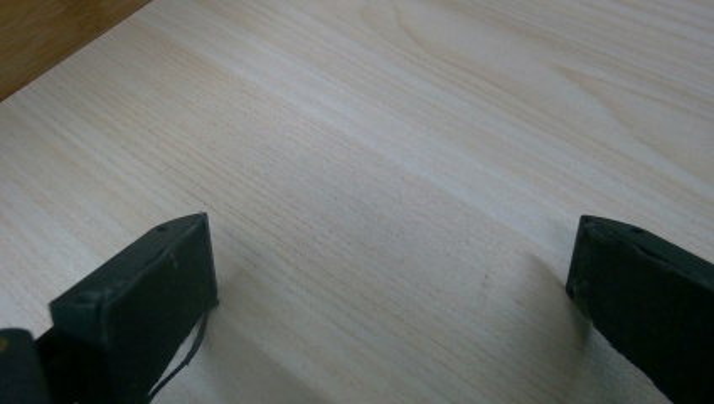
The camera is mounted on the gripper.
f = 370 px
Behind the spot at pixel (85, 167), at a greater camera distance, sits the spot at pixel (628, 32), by 23 mm.
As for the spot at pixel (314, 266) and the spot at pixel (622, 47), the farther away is the spot at pixel (622, 47).
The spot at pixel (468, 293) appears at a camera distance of 110 mm.
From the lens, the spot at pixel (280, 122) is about 142 mm away.
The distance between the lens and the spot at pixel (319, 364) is 102 mm.
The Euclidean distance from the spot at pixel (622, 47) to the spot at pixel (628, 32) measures 9 mm.
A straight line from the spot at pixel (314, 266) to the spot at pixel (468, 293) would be 48 mm long.
